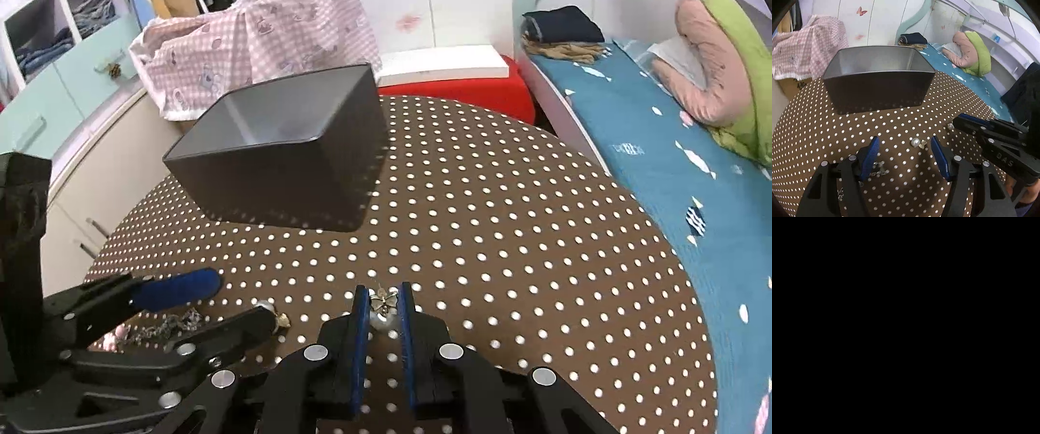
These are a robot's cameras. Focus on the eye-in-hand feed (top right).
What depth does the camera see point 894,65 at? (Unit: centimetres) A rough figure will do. 19
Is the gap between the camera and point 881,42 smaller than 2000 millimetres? Yes
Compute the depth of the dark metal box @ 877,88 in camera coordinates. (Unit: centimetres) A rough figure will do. 12
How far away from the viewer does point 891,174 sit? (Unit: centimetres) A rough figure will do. 10
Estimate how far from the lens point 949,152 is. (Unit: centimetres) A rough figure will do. 8
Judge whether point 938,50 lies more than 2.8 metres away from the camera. No
